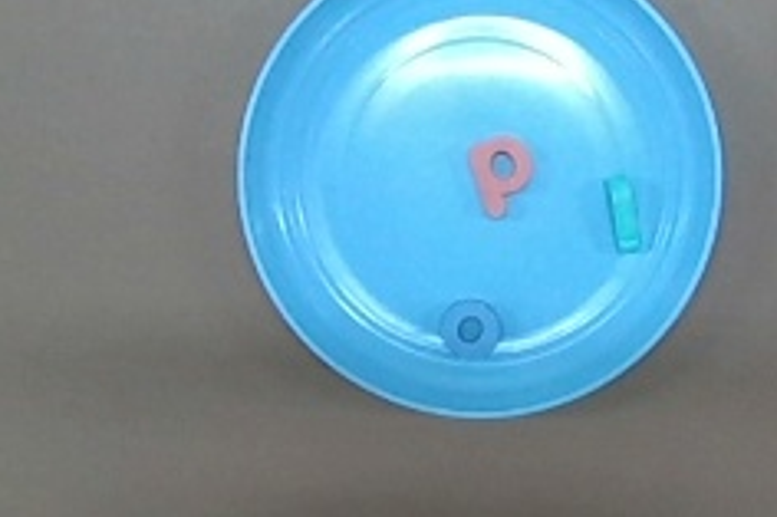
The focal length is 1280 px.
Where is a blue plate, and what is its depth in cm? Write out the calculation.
Pixel: (357, 133)
Edge pixels: (238, 176), (722, 176)
Size in the image = 722 - 238 = 484 px
True size: about 19.9 cm
Distance = focal length * true size / size in the image = 1280 * 19.9 / 484 = 52.6 cm
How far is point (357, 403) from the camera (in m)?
0.559
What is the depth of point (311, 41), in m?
0.523
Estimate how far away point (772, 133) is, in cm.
54.8
